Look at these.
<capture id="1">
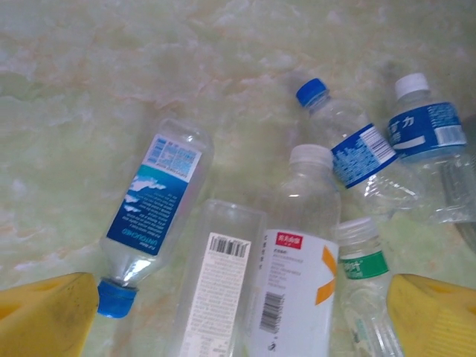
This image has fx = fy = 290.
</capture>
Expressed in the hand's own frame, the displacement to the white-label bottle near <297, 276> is 0.043 metres right, 0.100 metres down and 0.089 metres forward.
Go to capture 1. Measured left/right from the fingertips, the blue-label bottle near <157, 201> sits 0.066 metres left.
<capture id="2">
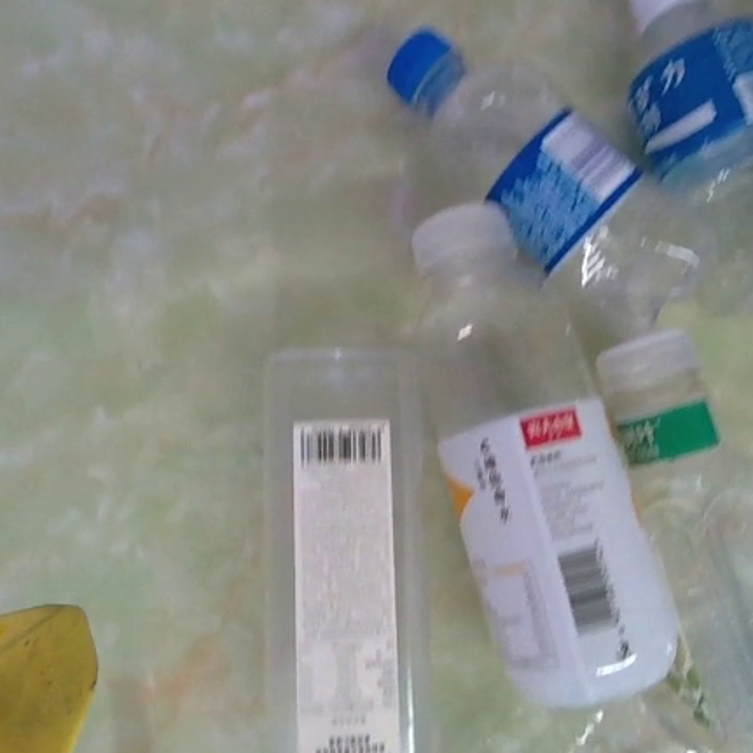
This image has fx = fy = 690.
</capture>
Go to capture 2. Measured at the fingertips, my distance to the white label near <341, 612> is 0.141 metres.
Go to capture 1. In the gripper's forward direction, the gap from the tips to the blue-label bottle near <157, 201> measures 0.118 metres.
